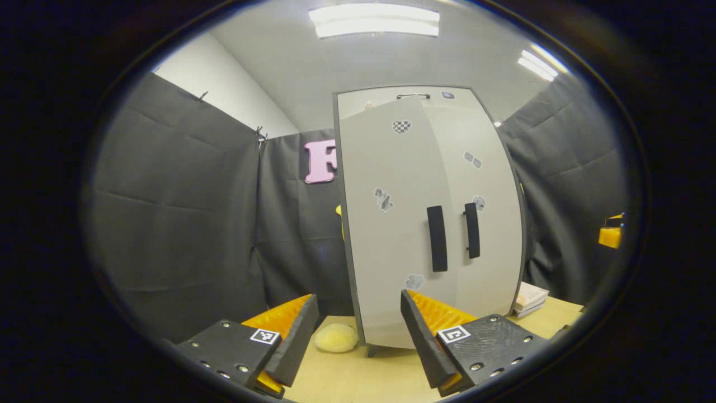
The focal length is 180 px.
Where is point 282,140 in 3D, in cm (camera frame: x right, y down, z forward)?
(-58.5, -56.9, 123.7)

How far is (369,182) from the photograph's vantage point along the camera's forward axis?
462 millimetres

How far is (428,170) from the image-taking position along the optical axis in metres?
0.418

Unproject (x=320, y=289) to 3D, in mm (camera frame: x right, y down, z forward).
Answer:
(-223, 580, 950)

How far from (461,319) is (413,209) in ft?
1.158

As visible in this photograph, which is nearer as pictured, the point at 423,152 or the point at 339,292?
the point at 423,152

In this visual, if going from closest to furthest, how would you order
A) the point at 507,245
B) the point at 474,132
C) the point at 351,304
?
the point at 507,245, the point at 474,132, the point at 351,304

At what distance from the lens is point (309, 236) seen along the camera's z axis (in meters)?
1.016

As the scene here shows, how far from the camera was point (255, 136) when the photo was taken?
1.183 meters

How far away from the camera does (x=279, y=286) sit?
931 mm

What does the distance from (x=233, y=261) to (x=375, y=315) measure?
813 mm

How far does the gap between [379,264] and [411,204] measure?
187 millimetres

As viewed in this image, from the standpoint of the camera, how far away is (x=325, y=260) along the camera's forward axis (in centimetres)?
98.0

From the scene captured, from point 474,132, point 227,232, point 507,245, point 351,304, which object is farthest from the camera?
point 351,304

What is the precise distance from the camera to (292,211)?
3.485ft

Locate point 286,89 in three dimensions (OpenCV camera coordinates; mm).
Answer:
(-1059, -1940, 1987)

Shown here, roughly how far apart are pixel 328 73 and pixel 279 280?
2.709 metres

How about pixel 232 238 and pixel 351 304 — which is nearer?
pixel 232 238

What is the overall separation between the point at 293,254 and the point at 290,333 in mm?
1005

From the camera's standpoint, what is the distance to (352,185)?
1.567 feet

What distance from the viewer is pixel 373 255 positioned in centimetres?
43.0

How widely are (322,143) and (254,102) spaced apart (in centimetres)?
154.1

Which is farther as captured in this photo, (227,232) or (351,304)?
(351,304)
